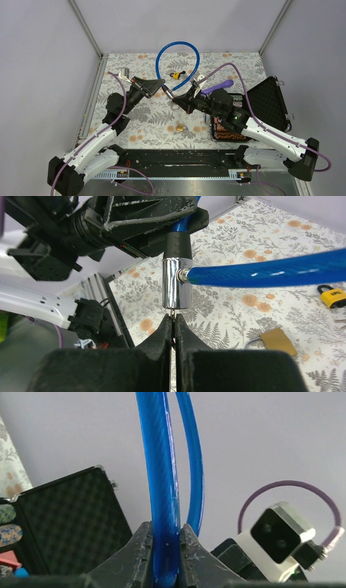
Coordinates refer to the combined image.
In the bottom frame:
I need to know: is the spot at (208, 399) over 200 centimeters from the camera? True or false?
false
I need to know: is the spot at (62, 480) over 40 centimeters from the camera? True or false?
true
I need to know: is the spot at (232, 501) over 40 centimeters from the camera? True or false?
true
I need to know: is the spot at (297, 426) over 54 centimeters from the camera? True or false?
true
